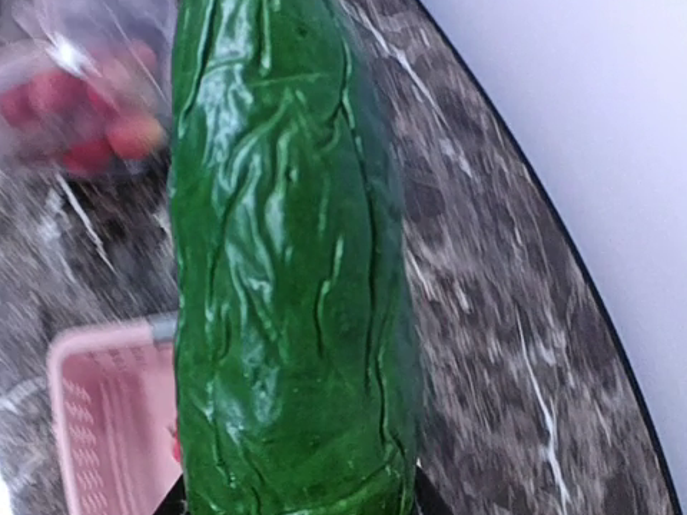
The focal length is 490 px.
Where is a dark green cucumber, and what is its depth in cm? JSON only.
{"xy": [296, 356], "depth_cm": 6.3}
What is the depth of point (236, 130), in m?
0.06
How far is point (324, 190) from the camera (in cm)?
6.5
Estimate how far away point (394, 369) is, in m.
0.07
